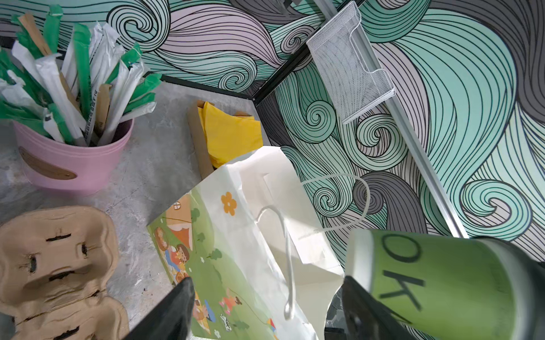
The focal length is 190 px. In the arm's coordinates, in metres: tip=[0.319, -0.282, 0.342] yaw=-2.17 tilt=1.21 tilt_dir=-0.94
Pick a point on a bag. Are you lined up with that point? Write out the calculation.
Bag: pixel (214, 246)
Spot straight below the gripper: (122, 308)
Error right in the image ≈ 0.046 m
Error up in the image ≈ 0.060 m
Image right, in the arm's axes = (cos(yaw), sin(yaw)) = (cos(-2.17), sin(-2.17)) = (-0.564, -0.826)
Image up, in the arm's axes = (-sin(yaw), cos(yaw)) = (0.826, -0.564)
Move = error right × image right + error up × image up = 0.046 × (-0.564, -0.826) + 0.060 × (0.826, -0.564) = (0.024, -0.072) m
New position = tip + move = (0.319, -0.282) + (0.024, -0.072) = (0.343, -0.354) m
Length of the move = √(0.024² + (-0.072)²) = 0.076 m
Lined up (within 0.02 m)? 0.076 ≥ 0.02, so no
